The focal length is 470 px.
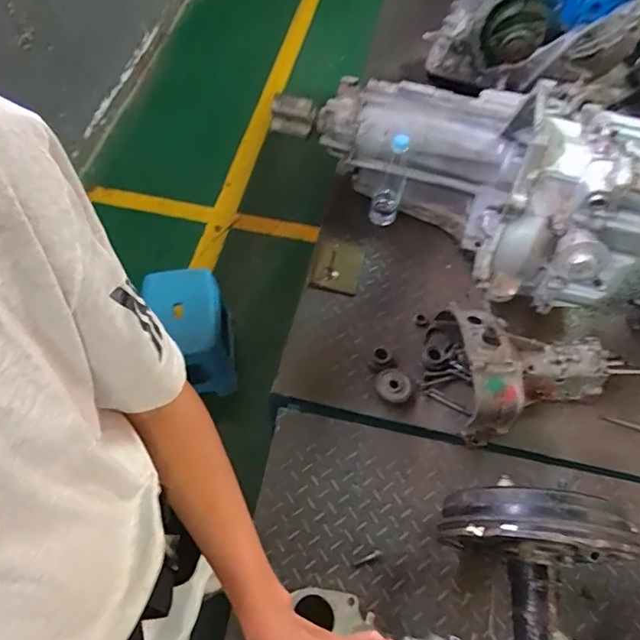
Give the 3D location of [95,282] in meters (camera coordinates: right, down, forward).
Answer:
(-0.143, -0.023, 0.299)

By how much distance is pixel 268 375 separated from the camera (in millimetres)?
1847

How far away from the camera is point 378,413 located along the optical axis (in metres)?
0.927

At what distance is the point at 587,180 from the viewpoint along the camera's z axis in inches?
30.50

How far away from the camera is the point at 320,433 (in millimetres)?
898

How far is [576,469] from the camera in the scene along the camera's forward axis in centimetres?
88.9

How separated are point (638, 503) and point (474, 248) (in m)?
0.596

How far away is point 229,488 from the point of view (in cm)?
47.8

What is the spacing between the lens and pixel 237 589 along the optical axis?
440 mm

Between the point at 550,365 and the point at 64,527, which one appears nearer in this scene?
the point at 64,527

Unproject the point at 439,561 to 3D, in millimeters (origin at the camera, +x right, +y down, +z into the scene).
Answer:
(208, 423, 805)

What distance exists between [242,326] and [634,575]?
1.453m

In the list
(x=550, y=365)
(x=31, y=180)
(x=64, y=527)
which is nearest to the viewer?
(x=31, y=180)

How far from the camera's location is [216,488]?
0.468 meters

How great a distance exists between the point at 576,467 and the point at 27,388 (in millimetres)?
935

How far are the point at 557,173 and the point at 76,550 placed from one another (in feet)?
2.695

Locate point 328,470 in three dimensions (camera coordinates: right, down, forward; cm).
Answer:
(1.5, 28.2, 86.4)

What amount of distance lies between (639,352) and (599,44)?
2.292 ft

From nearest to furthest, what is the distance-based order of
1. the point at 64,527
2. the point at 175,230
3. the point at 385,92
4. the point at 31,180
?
1. the point at 31,180
2. the point at 64,527
3. the point at 385,92
4. the point at 175,230

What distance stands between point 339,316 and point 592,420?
0.546m

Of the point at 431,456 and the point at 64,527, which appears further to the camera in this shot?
the point at 431,456

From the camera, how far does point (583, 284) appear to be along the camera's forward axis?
858mm

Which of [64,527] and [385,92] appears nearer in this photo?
[64,527]
